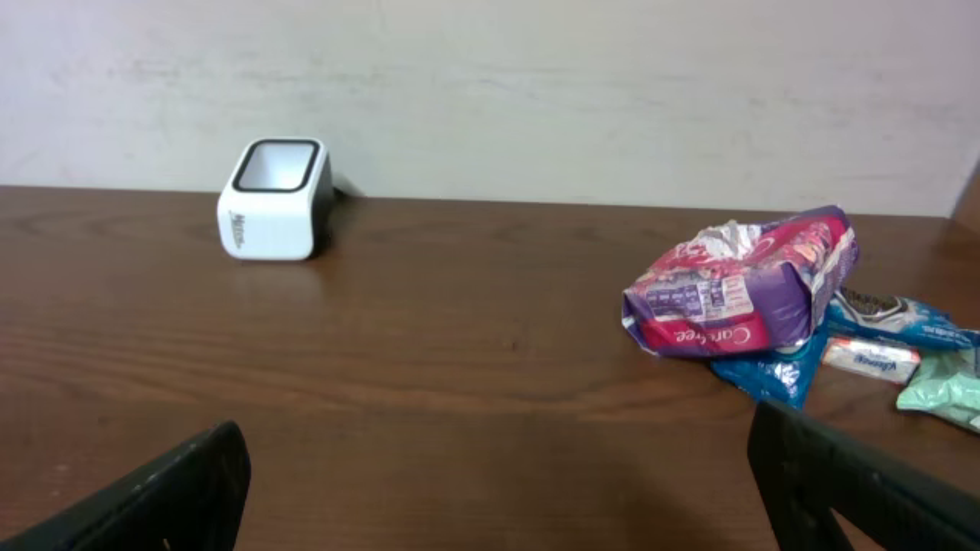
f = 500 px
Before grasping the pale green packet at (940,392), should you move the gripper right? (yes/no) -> Yes.
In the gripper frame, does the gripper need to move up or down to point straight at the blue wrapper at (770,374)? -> Shift down.
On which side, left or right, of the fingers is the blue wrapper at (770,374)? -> Going by the photo, right.
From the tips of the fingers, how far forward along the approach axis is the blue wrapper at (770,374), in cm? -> It's 20.0 cm.
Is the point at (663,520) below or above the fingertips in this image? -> The point at (663,520) appears below the fingertips in the image.
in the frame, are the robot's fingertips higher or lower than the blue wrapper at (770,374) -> In the frame, the robot's fingertips appear lower than the blue wrapper at (770,374).
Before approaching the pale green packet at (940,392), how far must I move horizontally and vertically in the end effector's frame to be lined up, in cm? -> Move 28.8 cm right and 12.8 cm down.
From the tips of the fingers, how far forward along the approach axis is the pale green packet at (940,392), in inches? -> About 7.2 in, forward only.
